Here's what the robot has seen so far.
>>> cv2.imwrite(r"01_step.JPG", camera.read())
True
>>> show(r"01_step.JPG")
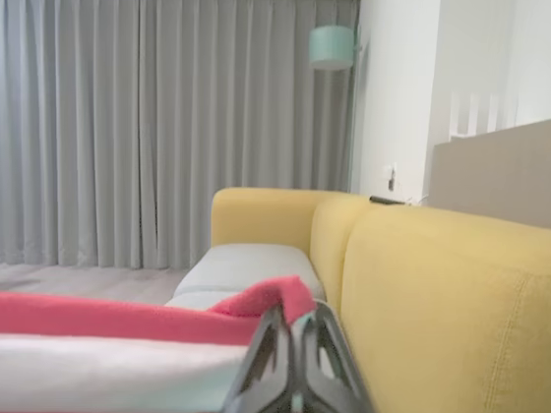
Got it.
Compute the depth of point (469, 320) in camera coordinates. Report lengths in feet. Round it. About 2 feet
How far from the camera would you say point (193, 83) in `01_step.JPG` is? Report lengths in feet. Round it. About 12 feet
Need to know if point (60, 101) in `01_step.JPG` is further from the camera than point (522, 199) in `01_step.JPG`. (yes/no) Yes
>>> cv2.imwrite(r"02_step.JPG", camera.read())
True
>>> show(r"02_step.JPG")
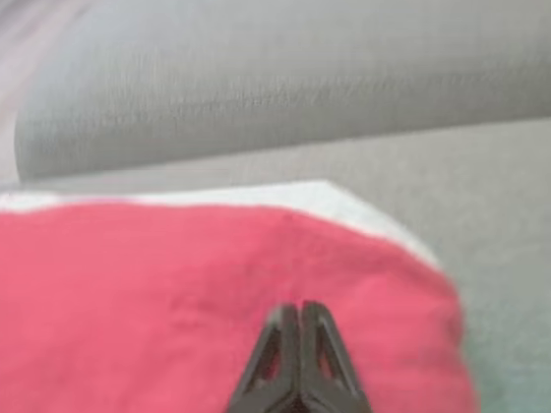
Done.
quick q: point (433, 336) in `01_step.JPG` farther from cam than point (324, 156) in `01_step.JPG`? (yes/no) No
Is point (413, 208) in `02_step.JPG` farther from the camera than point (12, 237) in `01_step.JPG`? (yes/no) No
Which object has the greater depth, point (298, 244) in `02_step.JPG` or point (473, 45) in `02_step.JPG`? Point (473, 45) in `02_step.JPG`
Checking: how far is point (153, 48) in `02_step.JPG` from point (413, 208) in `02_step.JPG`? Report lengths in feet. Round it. About 1 foot
